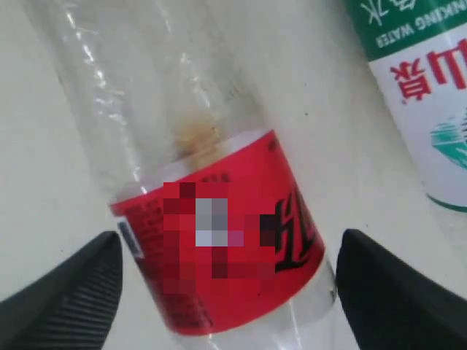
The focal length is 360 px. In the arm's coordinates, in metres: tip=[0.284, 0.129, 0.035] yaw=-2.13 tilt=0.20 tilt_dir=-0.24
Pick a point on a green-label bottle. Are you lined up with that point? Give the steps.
Green-label bottle: pixel (423, 109)
Where the gripper would land: (230, 255)
Offset right in the image: about 0.056 m
Offset up in the image: about 0.049 m
Image right, in the arm's axes = (cos(yaw), sin(yaw)) = (cos(-2.13), sin(-2.13)) = (-0.531, -0.848)
Image up, in the arm's axes = (-sin(yaw), cos(yaw)) = (0.848, -0.531)
Move = offset right * image right + offset up * image up = 0.056 * (-0.531, -0.848) + 0.049 * (0.848, -0.531) = (0.012, -0.074) m
Goal = tip + move = (0.284, 0.129) + (0.012, -0.074) = (0.296, 0.055) m
Length of the move = sqrt(0.012^2 + (-0.074)^2) = 0.075 m
Lined up (within 0.02 m)? 0.075 >= 0.02, so no
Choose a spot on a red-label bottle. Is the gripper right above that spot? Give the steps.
Red-label bottle: pixel (220, 254)
Where the gripper would land: (230, 255)
Offset right in the image: about -0.002 m
Offset up in the image: about 0.009 m
Image right, in the arm's axes = (cos(yaw), sin(yaw)) = (cos(-2.13), sin(-2.13)) = (-0.531, -0.848)
Image up, in the arm's axes = (-sin(yaw), cos(yaw)) = (0.848, -0.531)
Move = offset right * image right + offset up * image up = -0.002 * (-0.531, -0.848) + 0.009 * (0.848, -0.531) = (0.009, -0.003) m
Goal = tip + move = (0.284, 0.129) + (0.009, -0.003) = (0.293, 0.126) m
Length of the move = sqrt(0.009^2 + (-0.003)^2) = 0.009 m
Lined up (within 0.02 m)? 0.009 < 0.02, so yes
